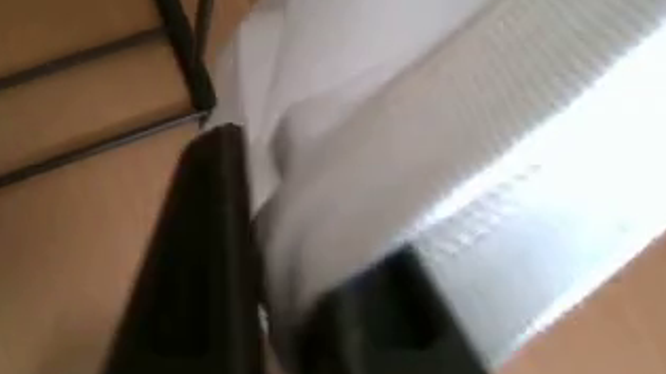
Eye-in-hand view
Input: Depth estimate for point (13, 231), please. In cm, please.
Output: 107.4 cm
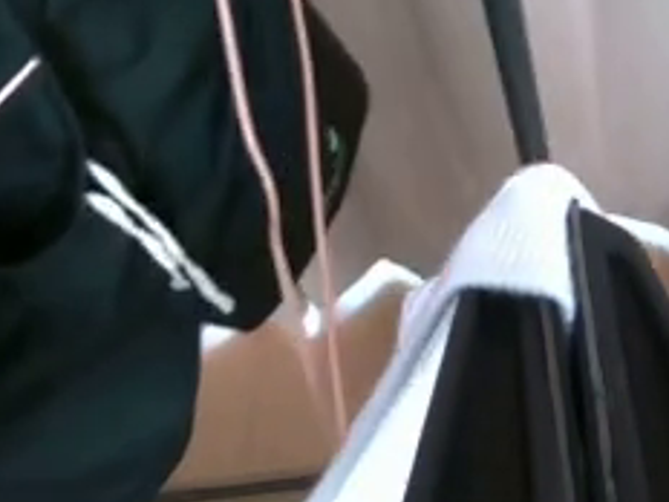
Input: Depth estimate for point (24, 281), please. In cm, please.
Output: 63.3 cm
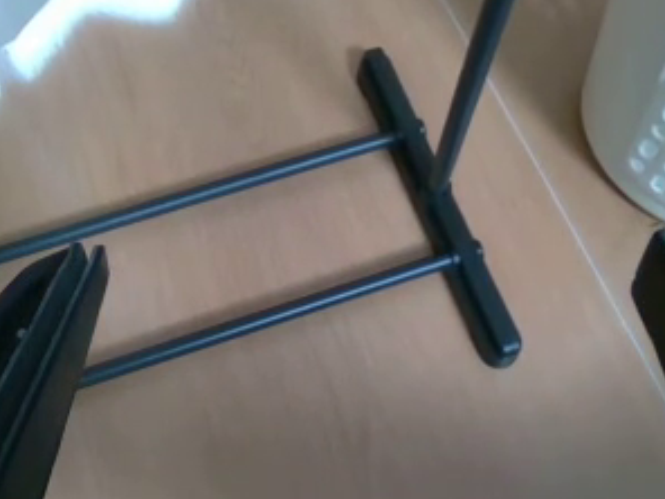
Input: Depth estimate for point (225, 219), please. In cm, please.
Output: 82.1 cm
